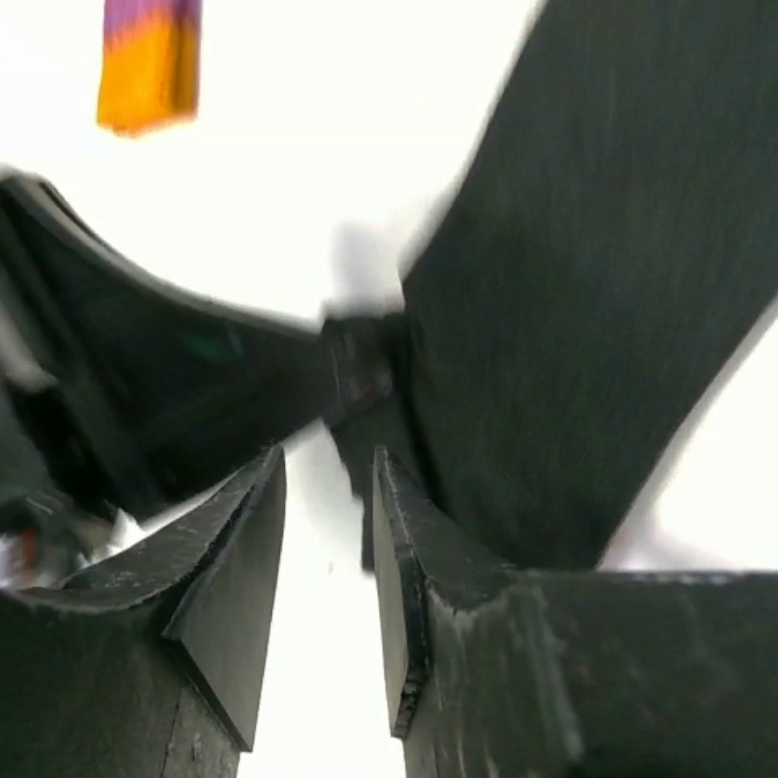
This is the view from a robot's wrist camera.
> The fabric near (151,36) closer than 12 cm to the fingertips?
no
